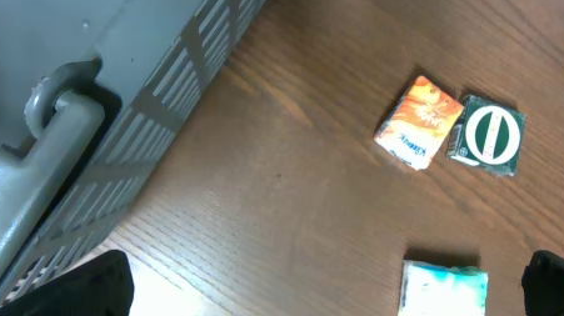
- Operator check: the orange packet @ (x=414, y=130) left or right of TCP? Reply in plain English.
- Pretty sure it's right.
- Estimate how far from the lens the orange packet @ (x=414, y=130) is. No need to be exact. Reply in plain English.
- Looks like 37 cm.
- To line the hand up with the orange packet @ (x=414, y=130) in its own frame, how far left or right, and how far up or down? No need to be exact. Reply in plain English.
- Go 8 cm right and 9 cm down.
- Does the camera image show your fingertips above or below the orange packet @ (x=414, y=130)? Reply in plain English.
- In the camera image, the fingertips are below the orange packet @ (x=414, y=130).
